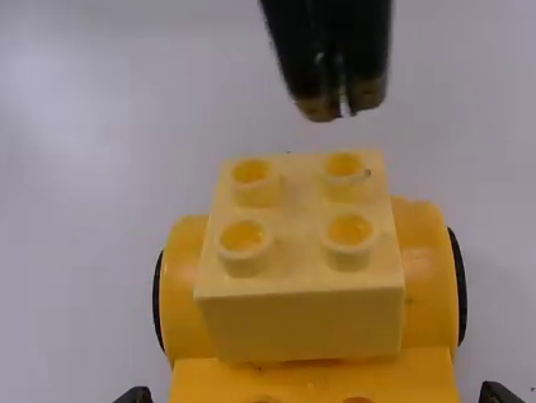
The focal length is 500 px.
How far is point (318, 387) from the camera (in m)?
0.091
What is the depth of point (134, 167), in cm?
16.8
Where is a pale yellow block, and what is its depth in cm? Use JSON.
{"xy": [306, 315], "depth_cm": 8.2}
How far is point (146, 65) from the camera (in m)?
0.216
